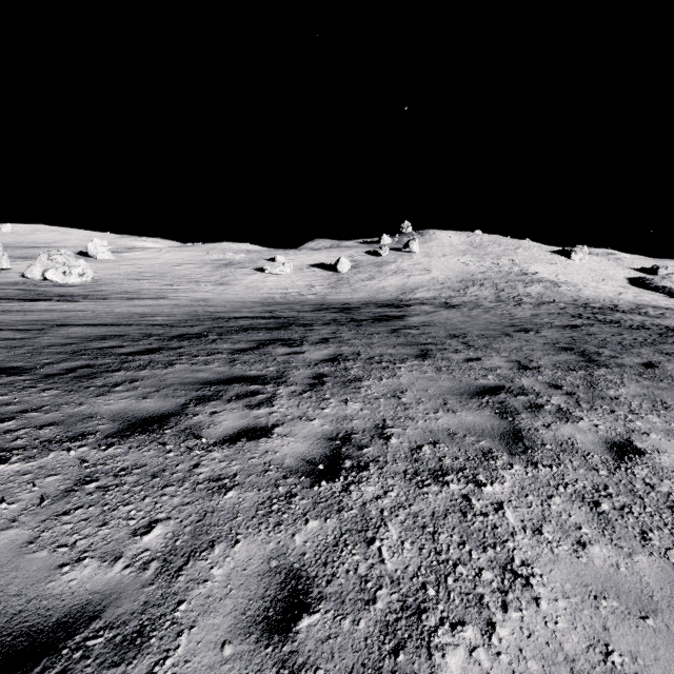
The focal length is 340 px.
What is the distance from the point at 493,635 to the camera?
1.70m

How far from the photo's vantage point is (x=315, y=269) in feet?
158

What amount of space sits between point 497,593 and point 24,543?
9.38ft

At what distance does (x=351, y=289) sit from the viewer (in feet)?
129

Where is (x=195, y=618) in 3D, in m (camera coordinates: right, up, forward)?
(-0.71, -1.42, 1.70)

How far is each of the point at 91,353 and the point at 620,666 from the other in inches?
333

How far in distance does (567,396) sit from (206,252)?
186 feet

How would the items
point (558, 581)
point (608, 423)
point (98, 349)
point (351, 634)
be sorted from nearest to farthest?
point (351, 634), point (558, 581), point (608, 423), point (98, 349)

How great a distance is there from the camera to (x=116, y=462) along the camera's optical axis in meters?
2.98

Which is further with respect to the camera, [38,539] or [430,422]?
[430,422]

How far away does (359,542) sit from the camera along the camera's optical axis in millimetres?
2230

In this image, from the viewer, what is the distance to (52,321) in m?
11.6

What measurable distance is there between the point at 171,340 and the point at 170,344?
2.16ft

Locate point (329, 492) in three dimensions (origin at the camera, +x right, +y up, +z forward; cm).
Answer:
(-6, -126, 274)

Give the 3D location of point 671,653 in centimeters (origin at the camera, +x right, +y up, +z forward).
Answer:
(166, -157, 167)

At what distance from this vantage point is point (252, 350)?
7.90 m

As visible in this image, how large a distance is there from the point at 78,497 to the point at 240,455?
1.23 metres

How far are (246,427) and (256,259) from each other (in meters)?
51.4

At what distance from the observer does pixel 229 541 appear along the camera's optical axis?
7.19ft

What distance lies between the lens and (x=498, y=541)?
7.58ft

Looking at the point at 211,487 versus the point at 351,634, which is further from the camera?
the point at 211,487

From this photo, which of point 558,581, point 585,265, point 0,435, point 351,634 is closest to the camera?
point 351,634

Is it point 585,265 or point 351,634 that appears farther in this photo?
point 585,265
